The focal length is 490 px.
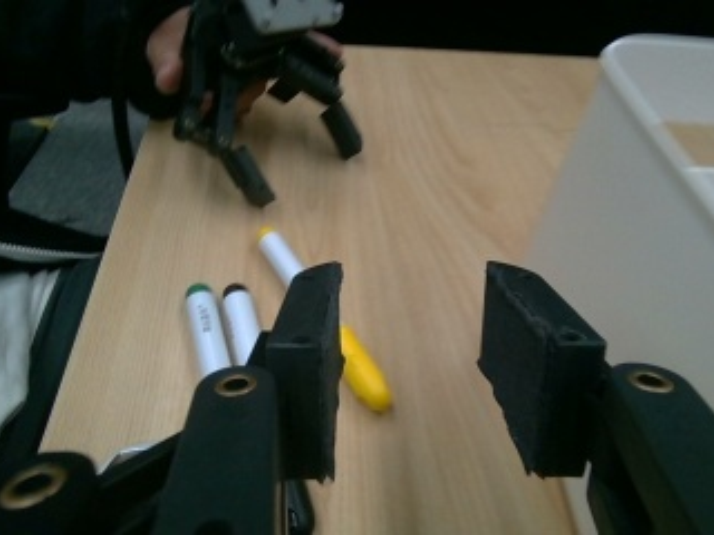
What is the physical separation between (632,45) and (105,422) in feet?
0.926

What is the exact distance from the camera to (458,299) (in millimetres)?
290

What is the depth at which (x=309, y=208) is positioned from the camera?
33.4cm

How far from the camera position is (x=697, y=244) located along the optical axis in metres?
0.127

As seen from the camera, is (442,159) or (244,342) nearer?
(244,342)

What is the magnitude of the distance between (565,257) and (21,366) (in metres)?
0.290

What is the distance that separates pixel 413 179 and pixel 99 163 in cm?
122.7

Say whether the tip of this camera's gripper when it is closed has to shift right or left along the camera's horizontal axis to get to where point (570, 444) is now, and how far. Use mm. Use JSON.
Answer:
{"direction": "right", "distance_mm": 22}

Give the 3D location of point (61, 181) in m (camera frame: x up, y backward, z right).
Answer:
(0.222, -1.265, -0.760)

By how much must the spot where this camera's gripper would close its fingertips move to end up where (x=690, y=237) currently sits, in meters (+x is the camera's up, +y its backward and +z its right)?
(0.015, -0.018, 0.080)

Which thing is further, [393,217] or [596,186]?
[393,217]

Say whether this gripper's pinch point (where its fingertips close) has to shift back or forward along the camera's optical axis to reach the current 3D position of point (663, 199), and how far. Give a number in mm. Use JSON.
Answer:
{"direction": "forward", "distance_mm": 30}

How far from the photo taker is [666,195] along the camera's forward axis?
14.1 cm

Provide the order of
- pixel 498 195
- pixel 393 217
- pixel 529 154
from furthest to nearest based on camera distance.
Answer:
pixel 529 154, pixel 498 195, pixel 393 217

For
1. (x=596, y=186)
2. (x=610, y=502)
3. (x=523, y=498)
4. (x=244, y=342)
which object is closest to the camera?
(x=610, y=502)

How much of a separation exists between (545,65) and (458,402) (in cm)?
43.7

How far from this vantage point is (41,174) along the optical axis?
1.275 meters

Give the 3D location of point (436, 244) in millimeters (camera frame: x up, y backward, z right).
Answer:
(16, -321, 53)

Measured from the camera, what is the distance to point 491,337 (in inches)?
3.90

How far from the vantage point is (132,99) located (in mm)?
372

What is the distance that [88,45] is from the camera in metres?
0.354

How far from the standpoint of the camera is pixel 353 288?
0.948 ft

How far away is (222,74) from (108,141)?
126.9cm

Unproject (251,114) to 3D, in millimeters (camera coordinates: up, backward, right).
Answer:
(128, -409, -88)

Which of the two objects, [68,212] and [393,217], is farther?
[68,212]

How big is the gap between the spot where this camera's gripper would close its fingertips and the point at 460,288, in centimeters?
19.1

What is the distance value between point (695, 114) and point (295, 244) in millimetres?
225
